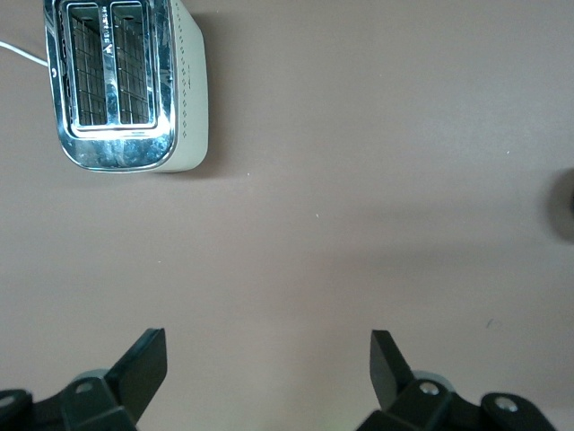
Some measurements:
camera-to-toaster at <125, 85> distance (cm):
43
distance from camera to the surface at <155, 400> (cm):
66
the surface at <100, 89> depth (from camera) (cm):
46
real distance the surface at <100, 89> to the toaster at <125, 85> (cm):
5
the surface at <556, 388> distance from viewpoint (cm):
64
depth to the surface at <55, 130> (cm):
60
sensor-to-surface at <429, 125> distance (cm):
59
